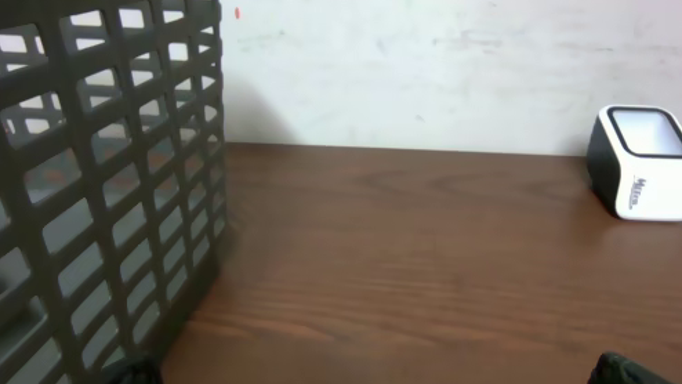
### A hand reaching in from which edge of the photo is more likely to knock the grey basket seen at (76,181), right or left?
Left

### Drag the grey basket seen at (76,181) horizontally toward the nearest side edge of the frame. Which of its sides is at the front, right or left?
Left

